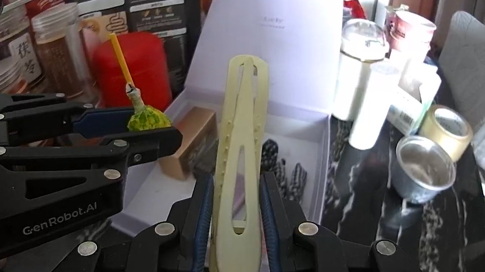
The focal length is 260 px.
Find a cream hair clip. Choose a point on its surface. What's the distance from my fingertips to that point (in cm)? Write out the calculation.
Where the fingertips would meet: at (238, 182), depth ~ 12.9 cm
Cream hair clip: at (240, 144), depth ~ 11.8 cm
Forward = object depth - fingertip depth = 11.8 - 12.9 = -1.1 cm
Right of the fingertips ~ 0.1 cm
Down from the fingertips ~ -2.1 cm
Straight-line distance = sqrt(forward**2 + right**2 + down**2) = sqrt((-1.1)**2 + 0.1**2 + (-2.1)**2) = 2.4 cm
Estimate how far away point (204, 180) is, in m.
0.11
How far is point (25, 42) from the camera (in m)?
0.23
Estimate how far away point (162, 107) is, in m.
0.35
